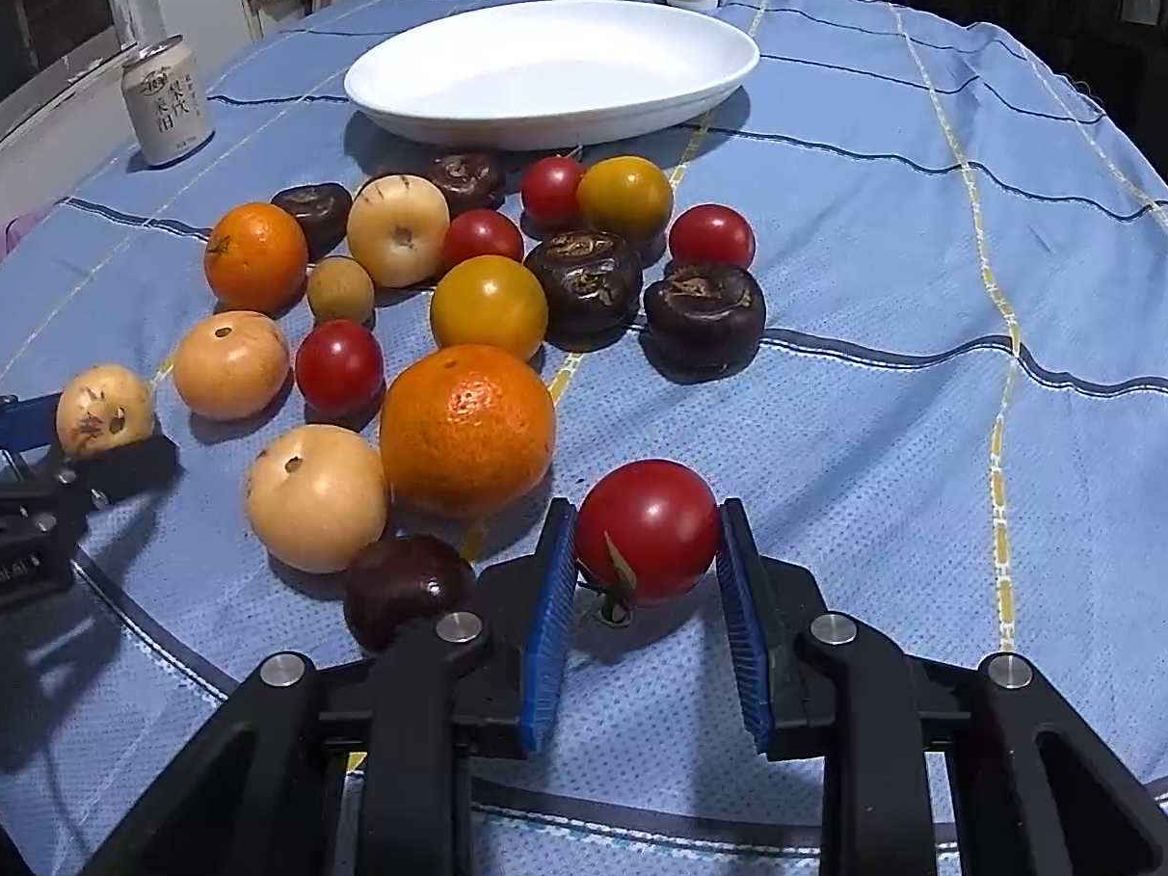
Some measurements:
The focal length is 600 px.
Question: Determine which object is narrower in real life: the red tomato at x=652, y=508 or the smooth orange fruit at x=464, y=442.
Answer: red tomato

Question: With the smooth orange fruit at x=464, y=442 as the goal, is the required motion of the red tomato at x=652, y=508 to the left or to the right in the image?
Answer: left

